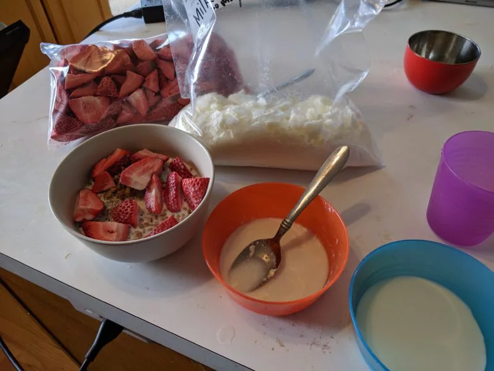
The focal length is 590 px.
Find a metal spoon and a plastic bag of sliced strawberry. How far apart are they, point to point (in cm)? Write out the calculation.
Metal spoon: pixel (272, 244), depth ~ 52.9 cm
Plastic bag of sliced strawberry: pixel (110, 86), depth ~ 65.2 cm
Gap in the image plane ~ 23.9 cm
Depth gap = 65.2 - 52.9 = 12.3 cm
Distance = sqrt(gap in the image plane**2 + depth gap**2) = sqrt(23.9**2 + 12.3**2) = 26.9 cm
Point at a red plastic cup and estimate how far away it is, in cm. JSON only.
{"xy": [439, 60], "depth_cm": 74.4}
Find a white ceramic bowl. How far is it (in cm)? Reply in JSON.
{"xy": [133, 142], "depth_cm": 60.8}
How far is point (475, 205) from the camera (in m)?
0.51
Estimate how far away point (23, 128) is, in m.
0.69
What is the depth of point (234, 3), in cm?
60.2
